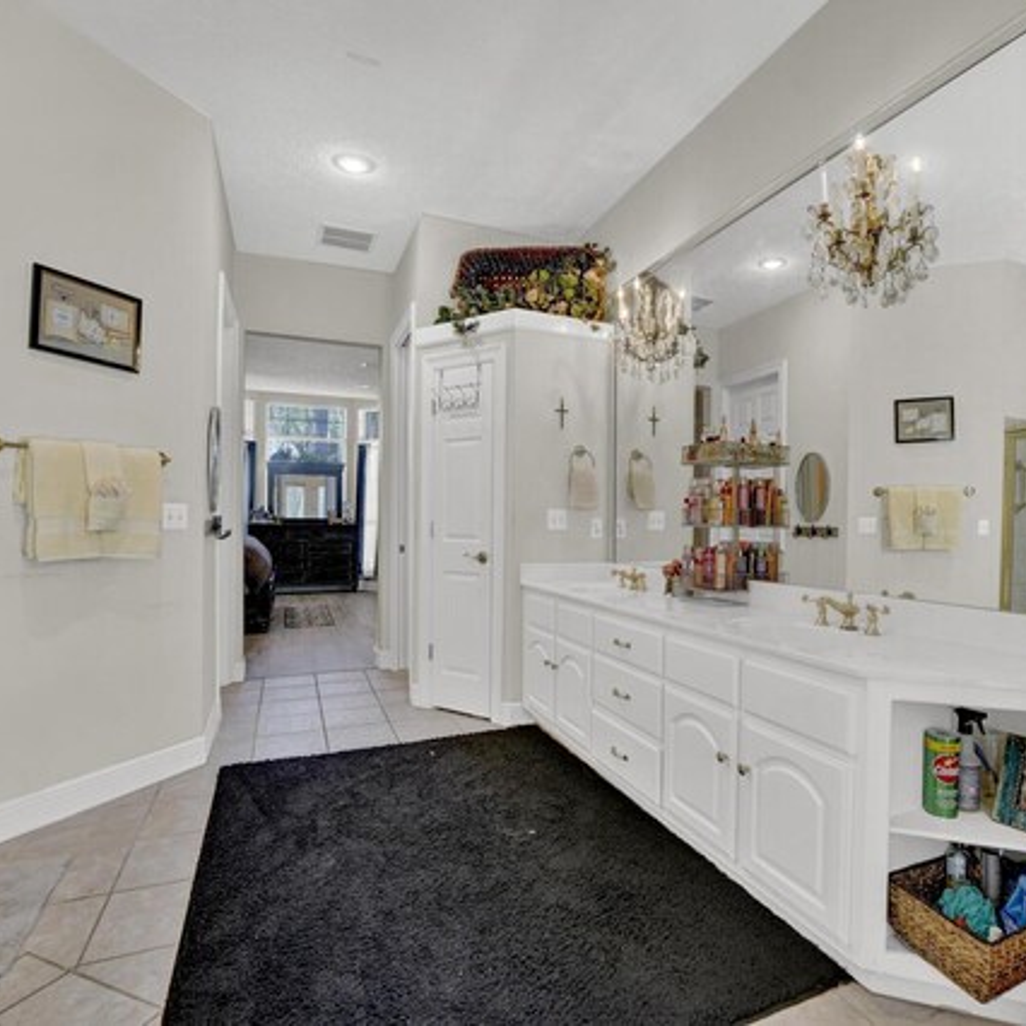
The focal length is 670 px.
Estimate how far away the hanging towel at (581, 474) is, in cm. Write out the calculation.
Opposite edges: (580, 445), (583, 510)
Actual span ≈ 36.3 cm
Apparent span = √((583 - 580)² + (510 - 445)²) = 65 px
Depth = focal length · actual span / apparent span = 670 · 36.3 / 65 = 374.2 cm
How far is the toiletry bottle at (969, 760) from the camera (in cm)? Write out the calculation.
Opposite edges: (970, 710), (974, 812)
Actual span ≈ 25.1 cm
Apparent span = √((974 - 970)² + (812 - 710)²) = 102 px
Depth = focal length · actual span / apparent span = 670 · 25.1 / 102 = 164.9 cm
